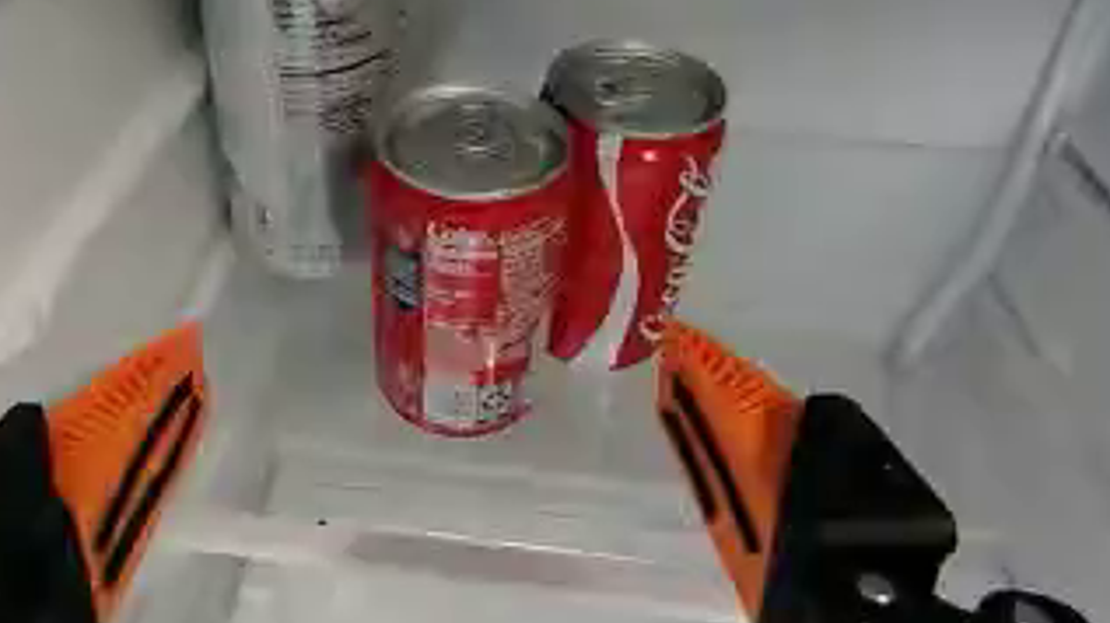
Can I get the width of the red can @ <474, 162>, in meters? A rough figure will do. Answer: 0.05 metres
How big is the red can @ <474, 162> along its longest side, in meters? A rough figure will do. Answer: 0.11 metres
Tell me how far into the scene the red can @ <474, 162> sits, measured from the camera. Answer in meters. A rough figure will do. Answer: 0.23 metres
